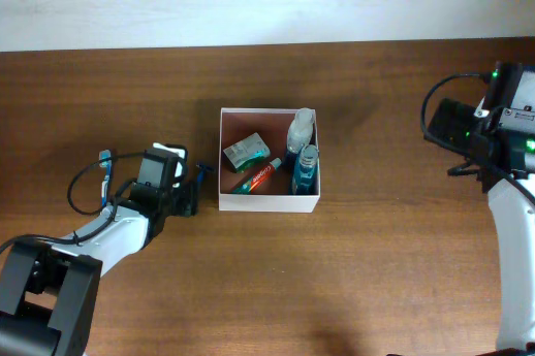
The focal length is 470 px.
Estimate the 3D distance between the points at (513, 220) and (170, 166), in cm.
46.2
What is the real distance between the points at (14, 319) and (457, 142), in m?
0.606
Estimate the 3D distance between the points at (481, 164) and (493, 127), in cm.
7.5
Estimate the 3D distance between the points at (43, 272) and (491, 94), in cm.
55.2
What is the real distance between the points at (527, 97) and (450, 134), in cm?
14.9
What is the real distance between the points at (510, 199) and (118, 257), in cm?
44.4
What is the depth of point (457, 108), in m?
0.659
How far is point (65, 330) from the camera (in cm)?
45.2
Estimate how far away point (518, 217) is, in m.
0.459
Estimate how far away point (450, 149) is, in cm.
67.3
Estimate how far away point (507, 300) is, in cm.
45.0
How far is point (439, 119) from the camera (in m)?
0.688
